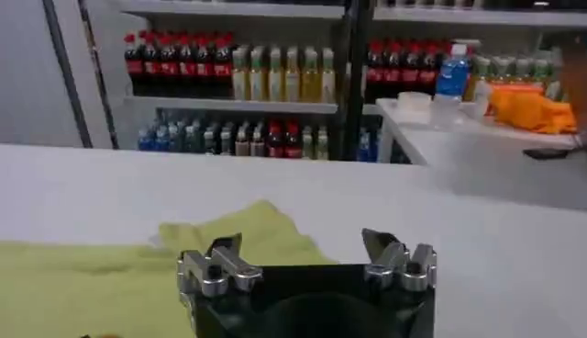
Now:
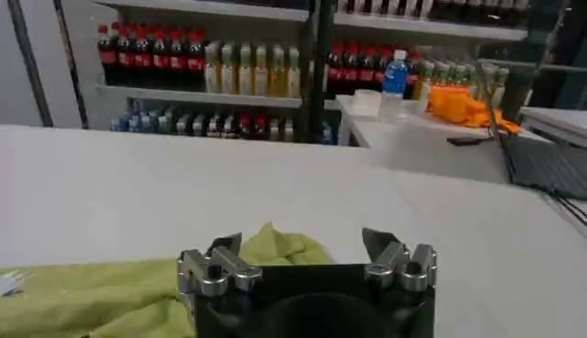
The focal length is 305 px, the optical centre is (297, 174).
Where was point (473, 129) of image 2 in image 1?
[552, 137]
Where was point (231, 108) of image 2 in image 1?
[261, 116]
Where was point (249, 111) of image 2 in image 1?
[281, 118]
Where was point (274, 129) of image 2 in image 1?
[307, 137]
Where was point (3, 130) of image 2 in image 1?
[12, 152]
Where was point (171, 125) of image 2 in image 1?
[198, 135]
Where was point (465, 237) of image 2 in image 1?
out of view
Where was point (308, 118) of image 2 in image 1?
[344, 125]
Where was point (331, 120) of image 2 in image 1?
[370, 126]
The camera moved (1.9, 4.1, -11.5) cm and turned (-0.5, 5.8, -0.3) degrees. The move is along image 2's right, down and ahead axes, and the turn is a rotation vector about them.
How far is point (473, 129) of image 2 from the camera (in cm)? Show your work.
Match in image 1: (552, 137)
Lens distortion: small
Corrected for the turn = (552, 137) rotated by (0.5, -5.8, 0.3) degrees = (504, 138)
Disparity in x = 504 - 473 = 31 px
Pixels from centre = 504 - 297 = 207 px
Depth = (focal length * move right - pixels from centre * move ahead) / disparity = (305 * 1.9 - 207 * (-11.5)) / 31 = (579.5 - (-2380.5)) / 31 = 2960 / 31 = 95.5 cm
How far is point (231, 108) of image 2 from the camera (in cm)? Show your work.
Match in image 1: (261, 116)
Lens distortion: small
Corrected for the turn = (261, 116) rotated by (0.5, -5.8, 0.3) degrees = (229, 112)
Disparity in y = 112 - 108 = 4 px, too small to triangulate
Depth by eye ≈ 156.0 cm
